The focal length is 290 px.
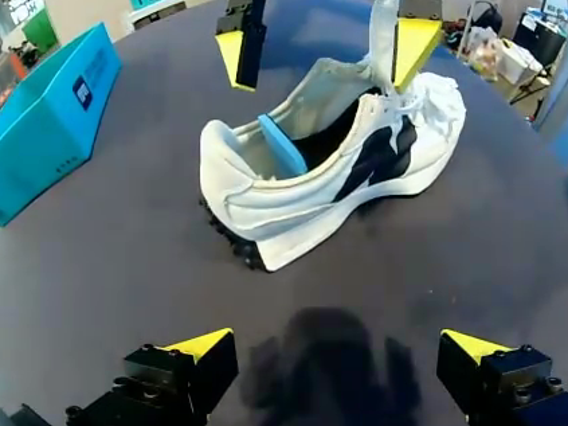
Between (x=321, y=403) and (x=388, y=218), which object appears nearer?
(x=321, y=403)

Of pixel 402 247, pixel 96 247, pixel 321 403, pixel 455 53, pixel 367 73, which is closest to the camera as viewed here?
pixel 321 403

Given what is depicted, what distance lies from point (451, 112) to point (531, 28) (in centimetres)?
246.9

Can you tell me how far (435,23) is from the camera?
92 millimetres

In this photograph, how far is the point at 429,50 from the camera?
101mm

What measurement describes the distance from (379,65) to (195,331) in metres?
0.268

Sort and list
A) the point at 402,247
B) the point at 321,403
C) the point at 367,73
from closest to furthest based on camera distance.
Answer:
the point at 321,403
the point at 367,73
the point at 402,247

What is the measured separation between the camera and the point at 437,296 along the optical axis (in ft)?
0.666

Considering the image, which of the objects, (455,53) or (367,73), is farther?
(455,53)

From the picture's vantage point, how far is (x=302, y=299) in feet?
0.731

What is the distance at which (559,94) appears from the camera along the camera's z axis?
404mm

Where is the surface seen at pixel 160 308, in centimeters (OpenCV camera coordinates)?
(-11.8, 8.5, 23.7)

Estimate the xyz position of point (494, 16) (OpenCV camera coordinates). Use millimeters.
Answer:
(1645, -1733, 1461)

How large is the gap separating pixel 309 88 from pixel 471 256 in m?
0.203

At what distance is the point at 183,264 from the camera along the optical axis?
25.6cm

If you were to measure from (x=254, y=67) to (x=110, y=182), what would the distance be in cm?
28.5

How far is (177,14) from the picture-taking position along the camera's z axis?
2.358 ft

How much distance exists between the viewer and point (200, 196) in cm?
29.2

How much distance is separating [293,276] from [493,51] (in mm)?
2255

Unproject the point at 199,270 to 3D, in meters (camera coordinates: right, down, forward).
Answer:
(-0.079, 0.051, 0.250)

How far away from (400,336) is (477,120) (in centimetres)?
29.9

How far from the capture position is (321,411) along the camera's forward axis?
174mm

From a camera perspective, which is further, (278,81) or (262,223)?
(278,81)
